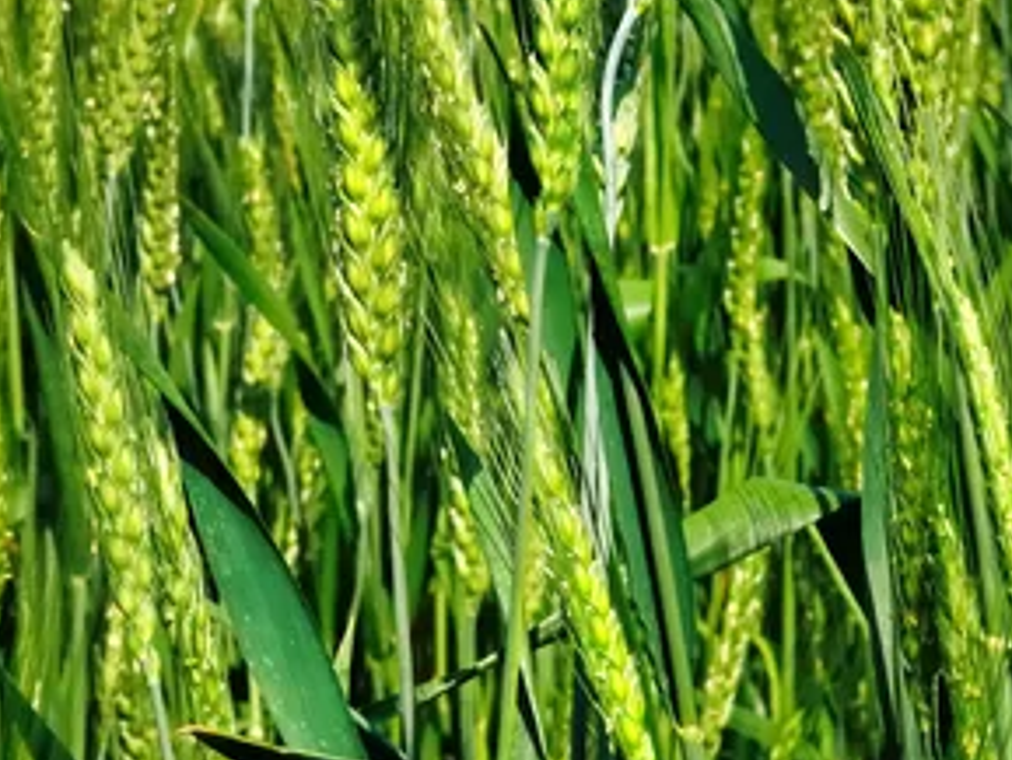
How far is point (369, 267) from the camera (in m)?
1.044
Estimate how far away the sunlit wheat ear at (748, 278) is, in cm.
144.0
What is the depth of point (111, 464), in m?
1.061
